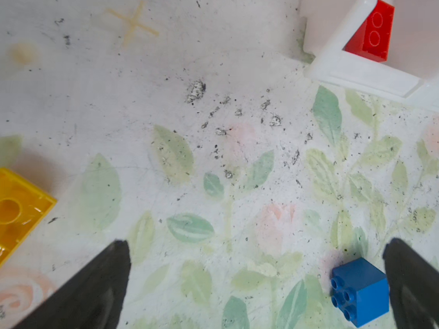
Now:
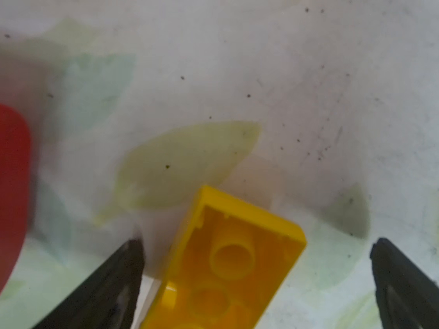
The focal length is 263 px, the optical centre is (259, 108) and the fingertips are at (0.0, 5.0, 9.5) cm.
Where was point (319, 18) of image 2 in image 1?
[39, 72]
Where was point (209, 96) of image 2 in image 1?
out of view
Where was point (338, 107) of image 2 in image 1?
[68, 113]
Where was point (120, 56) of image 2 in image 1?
out of view
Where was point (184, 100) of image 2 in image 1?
out of view
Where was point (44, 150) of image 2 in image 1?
out of view
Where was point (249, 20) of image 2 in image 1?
out of view
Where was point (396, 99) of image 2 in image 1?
[102, 102]
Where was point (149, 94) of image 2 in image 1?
out of view
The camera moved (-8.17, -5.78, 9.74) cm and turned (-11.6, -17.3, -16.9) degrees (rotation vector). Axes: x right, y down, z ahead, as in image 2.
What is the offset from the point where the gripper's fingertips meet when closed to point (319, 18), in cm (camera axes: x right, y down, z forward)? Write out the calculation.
In image 1: (39, 72)
Lens distortion: small
Corrected for the turn = (39, 72) rotated by (11.6, 17.3, 16.9) degrees = (163, -19)
Disparity in x = 163 - 319 = -156 px
Pixels from centre = 163 - 259 = -96 px
Depth = (focal length * move right - pixels from centre * move ahead) / disparity = (263 * (-8.17) - (-96) * 9.74) / (-156) = (-2148.71 - (-935.04)) / (-156) = -1213.67 / (-156) = 7.8 cm
Right of the camera ≈ 1.8 cm
Down from the camera ≈ -2.5 cm
From the fingertips = (right, down, depth) - fingertips = (1.8, -2.5, 7.8) - (0.0, 5.0, 9.5) = (1.8, -7.5, -1.7) cm
Would the fingertips close on that exact spot? no
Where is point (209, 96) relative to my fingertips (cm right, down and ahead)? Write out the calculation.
In image 1: out of view, so can't triangulate
Depth by eye ≈ 8.2 cm
Right of the camera = (x - centre x) * depth / focal length = (209 - 259) * 8.2 / 263 = -1.6 cm
Down from the camera = (y - centre y) * depth / focal length = (96 - 108) * 8.2 / 263 = -0.4 cm
From the fingertips = (right, down, depth) - fingertips = (-1.6, -0.4, 8.2) - (0.0, 5.0, 9.5) = (-1.6, -5.4, -1.3) cm
Would the fingertips close on that exact spot? no
